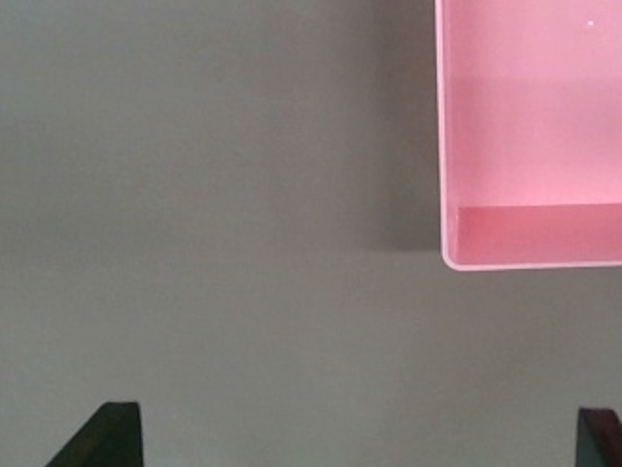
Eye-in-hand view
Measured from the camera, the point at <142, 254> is 0.674 m away.
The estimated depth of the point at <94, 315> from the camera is 0.704 m.
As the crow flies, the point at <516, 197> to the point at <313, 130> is 0.178 m.
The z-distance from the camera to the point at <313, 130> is 0.609 m.
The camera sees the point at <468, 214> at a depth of 0.603 m.
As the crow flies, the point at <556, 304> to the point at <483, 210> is 0.114 m.
